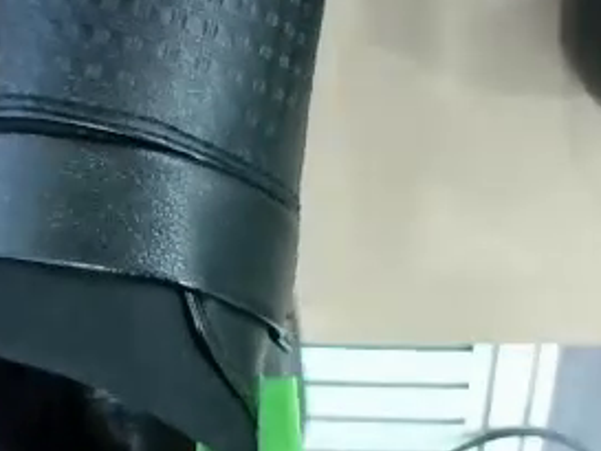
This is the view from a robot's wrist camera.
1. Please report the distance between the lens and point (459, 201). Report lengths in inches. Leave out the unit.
14.2
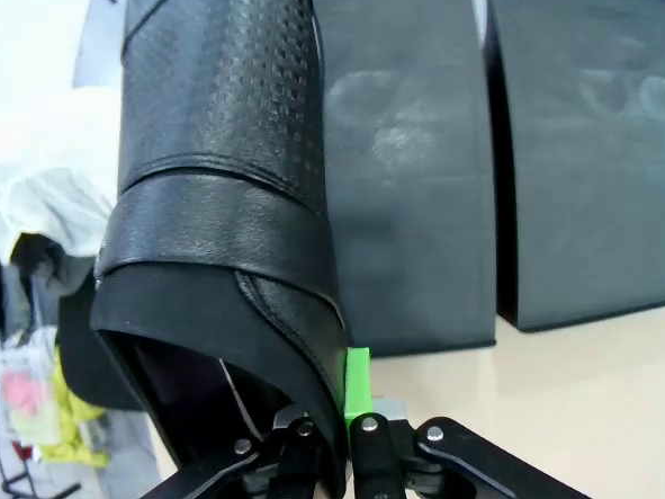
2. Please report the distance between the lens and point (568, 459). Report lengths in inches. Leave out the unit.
11.4
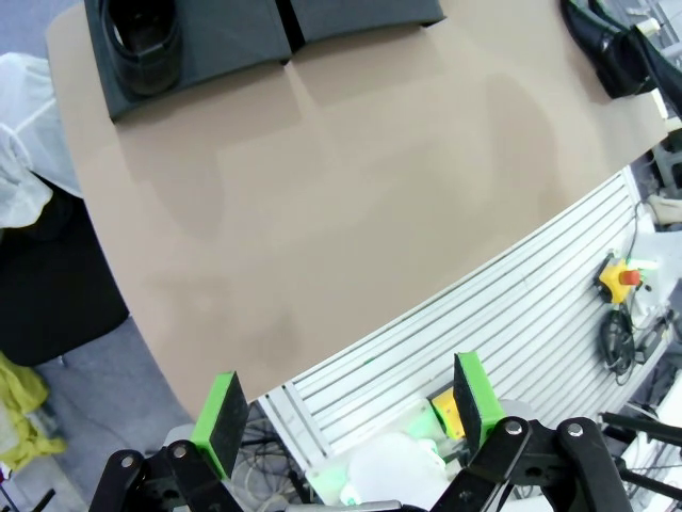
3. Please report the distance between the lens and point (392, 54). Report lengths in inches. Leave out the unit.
19.3
